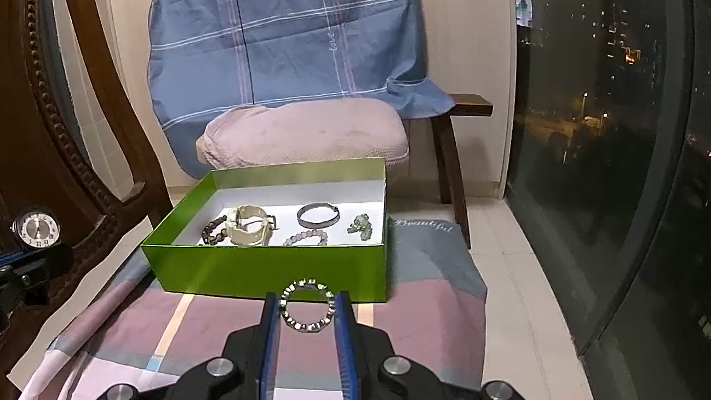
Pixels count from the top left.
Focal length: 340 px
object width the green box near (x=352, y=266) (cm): 31
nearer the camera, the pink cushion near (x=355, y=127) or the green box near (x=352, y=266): green box
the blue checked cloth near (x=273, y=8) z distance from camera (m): 0.95
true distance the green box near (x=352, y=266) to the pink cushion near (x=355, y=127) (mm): 354
